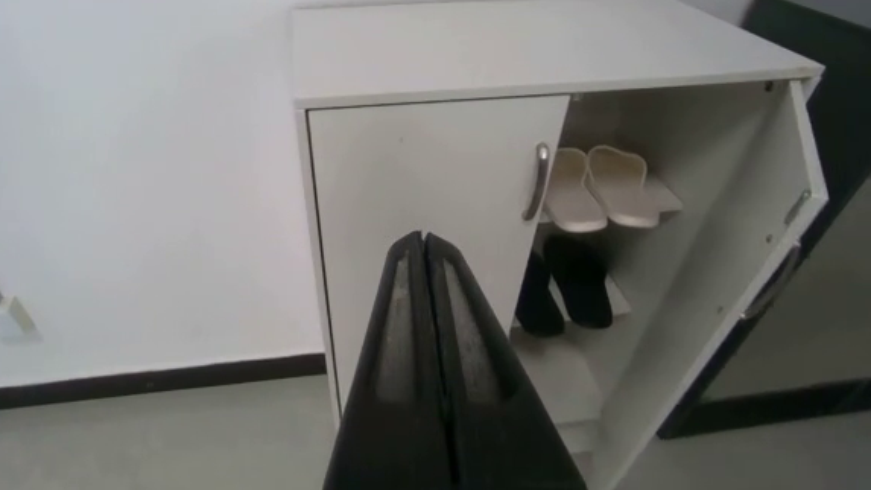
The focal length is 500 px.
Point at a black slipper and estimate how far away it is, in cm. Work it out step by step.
Position in the image: (575, 264)
Opposite edges: (561, 291), (605, 270)
Size in the image = sqrt((605 - 561)^2 + (291 - 270)^2) = 49 px
Actual size ≈ 8.3 cm
Distance from the camera = focal length * actual size / size in the image = 500 * 8.3 / 49 = 84.7 cm
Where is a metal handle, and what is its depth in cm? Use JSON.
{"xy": [531, 212], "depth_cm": 51.0}
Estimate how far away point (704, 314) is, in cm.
62.4
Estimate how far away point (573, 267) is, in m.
0.82
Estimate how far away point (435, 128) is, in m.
0.43
